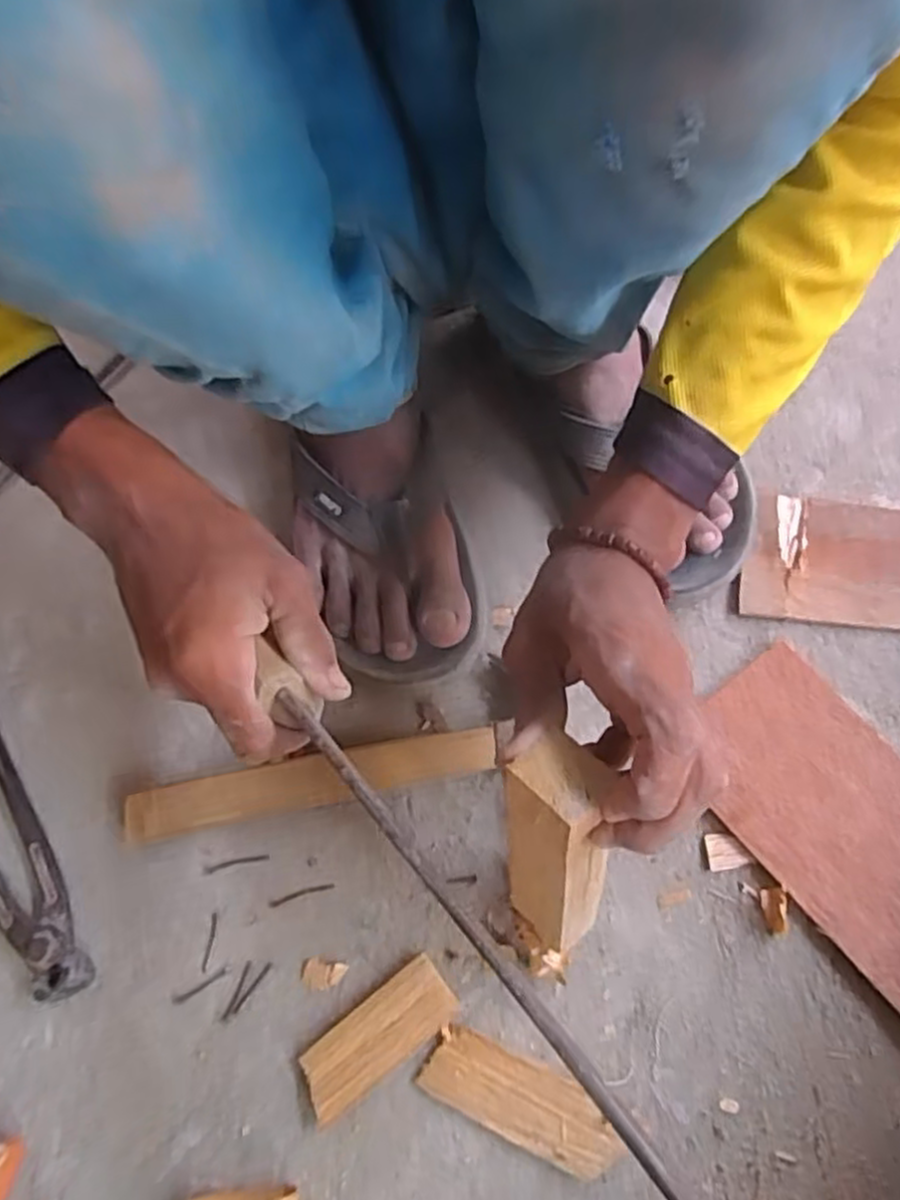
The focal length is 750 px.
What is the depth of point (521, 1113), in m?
0.366
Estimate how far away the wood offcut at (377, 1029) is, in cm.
38.4
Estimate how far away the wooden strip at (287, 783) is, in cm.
42.6
